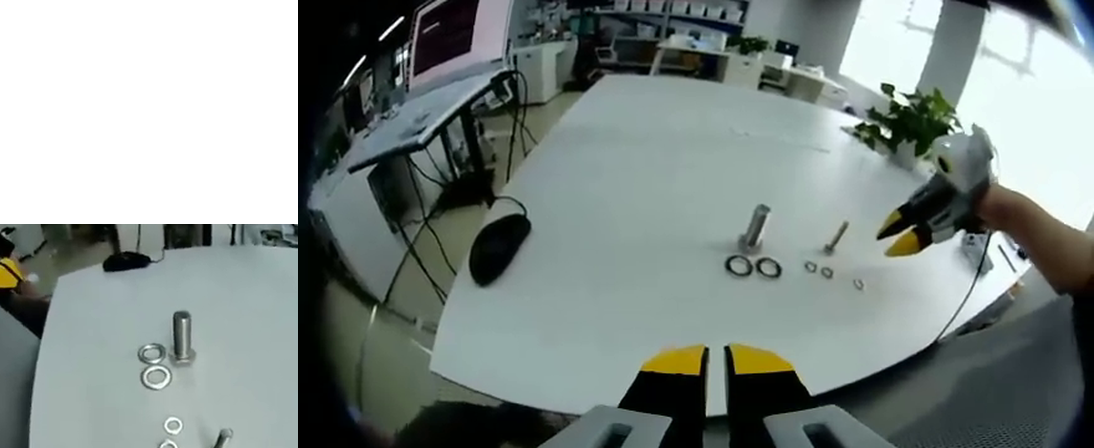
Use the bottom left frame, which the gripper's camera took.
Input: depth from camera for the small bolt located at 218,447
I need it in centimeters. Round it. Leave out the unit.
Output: 15
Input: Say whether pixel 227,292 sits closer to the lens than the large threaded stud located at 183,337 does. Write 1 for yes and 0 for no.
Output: 0
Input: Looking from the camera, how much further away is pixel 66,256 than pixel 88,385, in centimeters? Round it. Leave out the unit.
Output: 267
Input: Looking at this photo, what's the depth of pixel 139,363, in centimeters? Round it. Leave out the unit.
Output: 28
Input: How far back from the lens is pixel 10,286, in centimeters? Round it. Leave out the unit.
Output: 24
